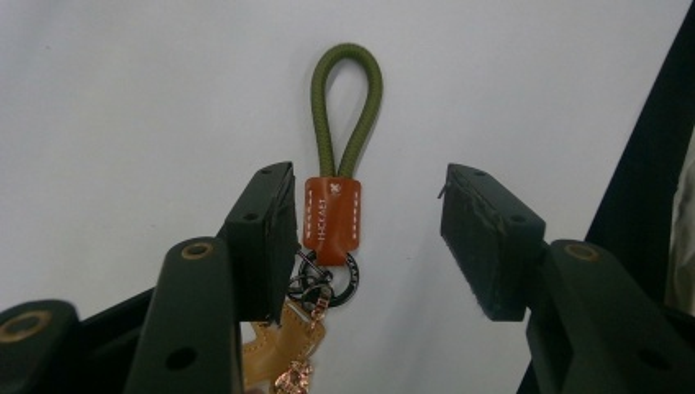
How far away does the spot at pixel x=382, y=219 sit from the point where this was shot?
175 millimeters.
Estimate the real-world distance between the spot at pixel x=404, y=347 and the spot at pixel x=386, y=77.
133 millimeters.
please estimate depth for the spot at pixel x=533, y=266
79 millimeters.
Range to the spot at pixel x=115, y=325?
67 millimeters.
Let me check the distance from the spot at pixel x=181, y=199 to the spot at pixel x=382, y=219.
97 millimeters.
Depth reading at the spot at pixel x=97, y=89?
169 millimeters.
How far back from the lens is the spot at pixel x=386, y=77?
179 millimeters.
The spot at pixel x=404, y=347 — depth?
172 millimeters.
